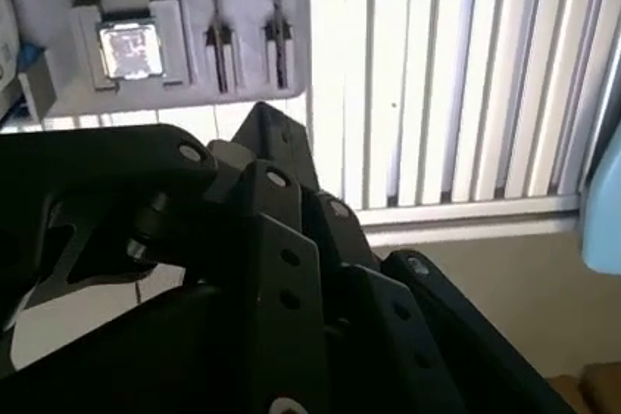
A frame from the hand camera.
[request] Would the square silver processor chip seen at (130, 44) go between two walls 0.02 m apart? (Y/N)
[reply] N
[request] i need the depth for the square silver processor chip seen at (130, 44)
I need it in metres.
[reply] approximately 0.345 m
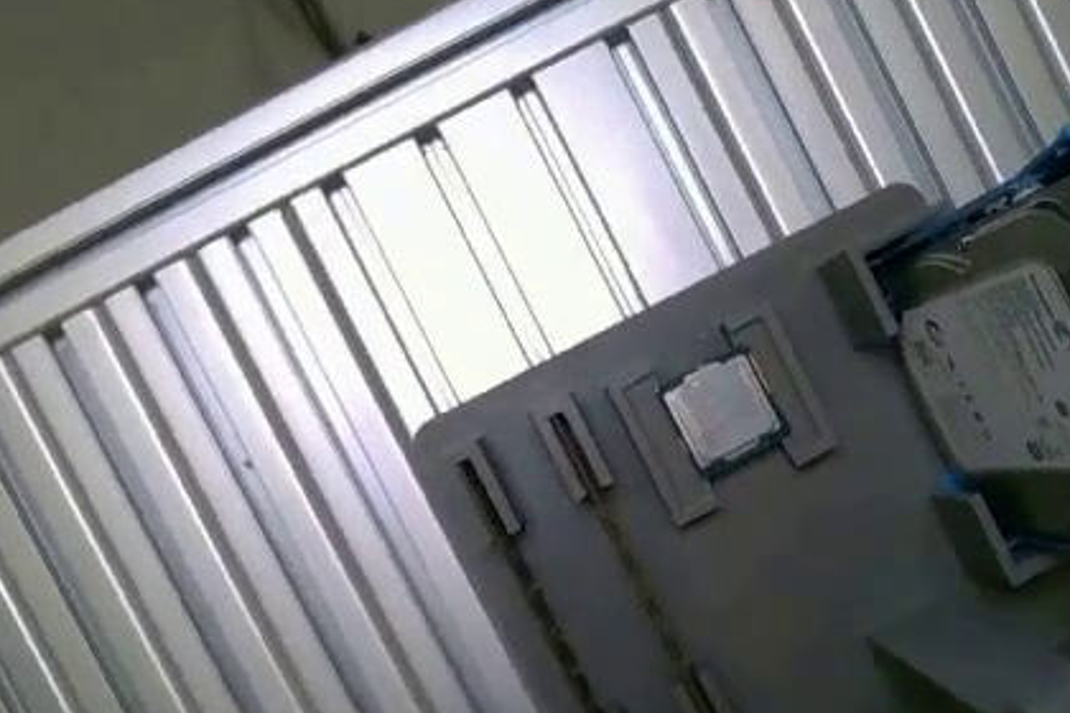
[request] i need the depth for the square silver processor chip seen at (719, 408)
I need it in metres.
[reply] approximately 0.354 m
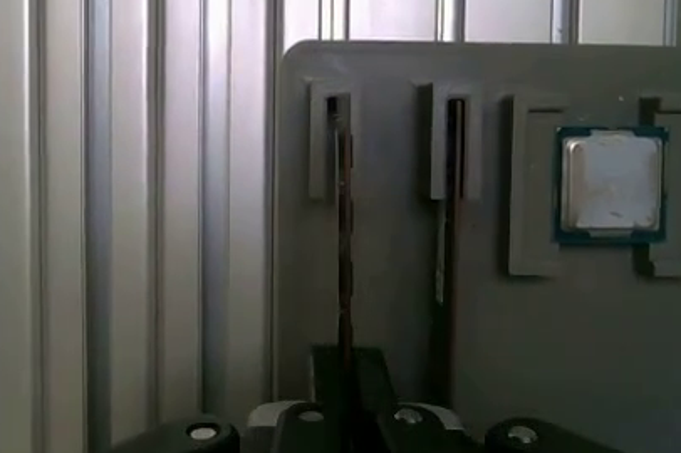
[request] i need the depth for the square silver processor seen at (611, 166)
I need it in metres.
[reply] approximately 0.206 m
